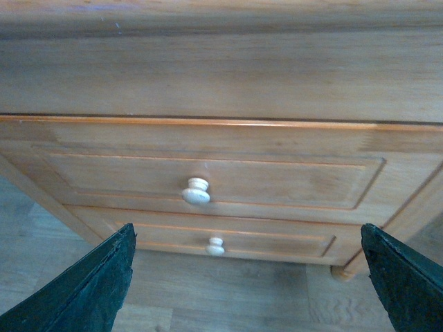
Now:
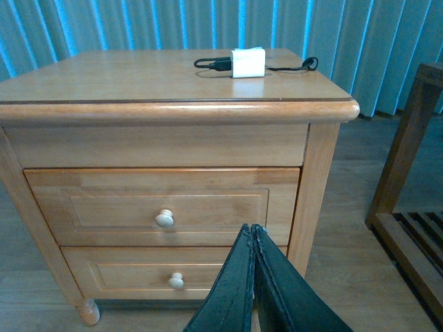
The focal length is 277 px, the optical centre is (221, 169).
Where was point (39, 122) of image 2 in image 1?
out of view
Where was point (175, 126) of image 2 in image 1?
[209, 35]
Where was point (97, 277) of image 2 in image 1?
hidden
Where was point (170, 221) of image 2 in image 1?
[205, 198]
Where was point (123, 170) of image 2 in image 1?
[118, 120]
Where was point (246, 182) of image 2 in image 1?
[346, 148]
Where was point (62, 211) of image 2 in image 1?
[47, 170]
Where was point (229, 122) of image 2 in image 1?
[348, 24]
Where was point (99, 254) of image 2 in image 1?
[114, 214]
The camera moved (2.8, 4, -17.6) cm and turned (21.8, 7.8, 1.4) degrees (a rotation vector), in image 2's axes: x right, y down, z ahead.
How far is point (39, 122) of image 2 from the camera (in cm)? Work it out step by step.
In image 1: out of view, so can't triangulate
Depth by eye ≈ 31.5 cm
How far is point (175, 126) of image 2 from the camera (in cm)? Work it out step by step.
In image 1: (209, 35)
Lens distortion: small
Corrected for the turn = (209, 35) rotated by (-21.8, -7.8, -1.4) degrees = (172, 149)
Shift in y = 149 − 126 = 23 px
Pixels from centre = 149 − 169 = -20 px
Depth = (focal length × move down − pixels from centre × move ahead) ÷ shift = (277 × 4 − (-20) × (-17.6)) ÷ 23 = (1108 − 352) ÷ 23 = 756 ÷ 23 = 32.9 cm
